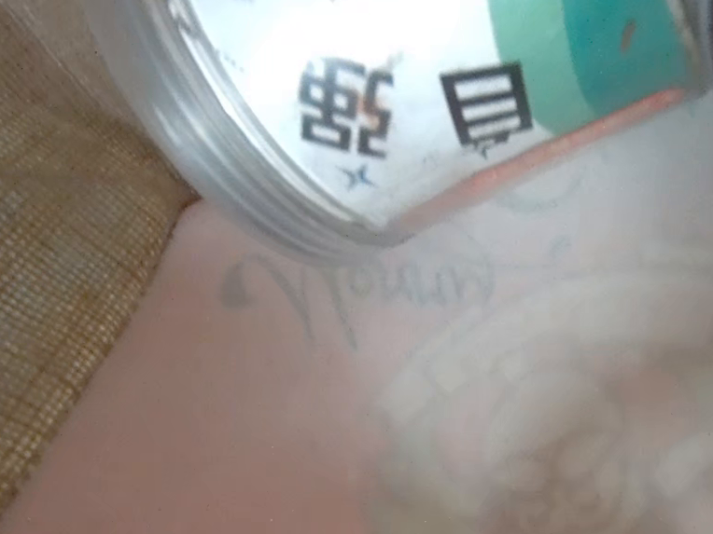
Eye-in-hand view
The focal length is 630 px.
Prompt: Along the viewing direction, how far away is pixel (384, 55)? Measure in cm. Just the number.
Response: 10.0

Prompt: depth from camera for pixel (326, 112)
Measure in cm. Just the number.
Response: 10.7

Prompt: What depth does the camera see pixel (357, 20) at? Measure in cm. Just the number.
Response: 9.9

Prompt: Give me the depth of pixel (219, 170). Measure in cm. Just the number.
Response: 11.7

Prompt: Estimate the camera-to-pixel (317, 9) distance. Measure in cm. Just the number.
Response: 10.1

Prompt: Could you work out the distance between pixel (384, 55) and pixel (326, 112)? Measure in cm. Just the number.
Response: 1.3

